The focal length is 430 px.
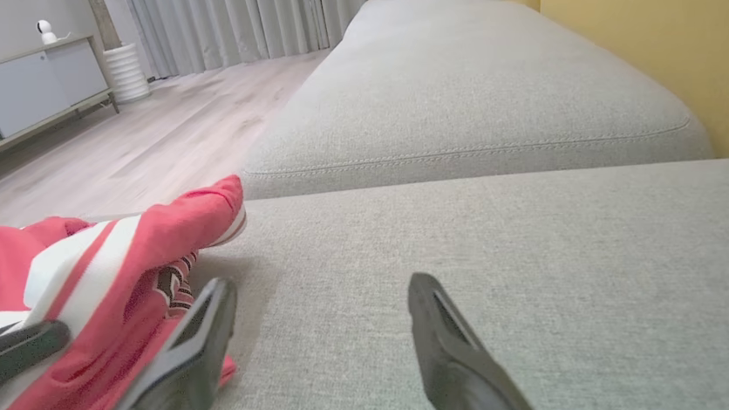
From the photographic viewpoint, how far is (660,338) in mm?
172

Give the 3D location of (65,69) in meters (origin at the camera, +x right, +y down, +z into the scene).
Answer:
(-1.720, -0.791, 2.384)

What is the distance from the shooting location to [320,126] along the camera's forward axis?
0.575 meters

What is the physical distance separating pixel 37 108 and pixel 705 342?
278.7 centimetres

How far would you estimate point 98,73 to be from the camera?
264.7 centimetres

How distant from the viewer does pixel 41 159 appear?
2137 millimetres

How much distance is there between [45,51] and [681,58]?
2777 millimetres

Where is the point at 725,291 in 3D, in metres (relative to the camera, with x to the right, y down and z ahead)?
(0.153, 0.037, 0.192)

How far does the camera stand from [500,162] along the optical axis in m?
0.486

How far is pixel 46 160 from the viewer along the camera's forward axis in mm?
2088

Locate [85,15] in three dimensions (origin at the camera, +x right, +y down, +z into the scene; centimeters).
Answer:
(-200.8, -137.8, 303.4)

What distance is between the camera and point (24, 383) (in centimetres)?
12.2

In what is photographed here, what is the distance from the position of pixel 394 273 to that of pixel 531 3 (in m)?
1.473

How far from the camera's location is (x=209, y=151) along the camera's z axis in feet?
5.716

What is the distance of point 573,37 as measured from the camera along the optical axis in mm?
791

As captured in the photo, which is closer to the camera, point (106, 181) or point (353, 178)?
point (353, 178)

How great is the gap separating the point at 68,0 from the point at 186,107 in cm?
128.5

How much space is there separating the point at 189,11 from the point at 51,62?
1535 mm

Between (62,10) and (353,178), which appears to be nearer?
(353,178)

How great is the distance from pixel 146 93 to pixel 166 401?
362.9 cm

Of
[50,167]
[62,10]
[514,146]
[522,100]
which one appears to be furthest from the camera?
[62,10]

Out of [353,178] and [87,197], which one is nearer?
[353,178]

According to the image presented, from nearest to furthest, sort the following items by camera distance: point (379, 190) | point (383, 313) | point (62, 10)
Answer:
point (383, 313)
point (379, 190)
point (62, 10)
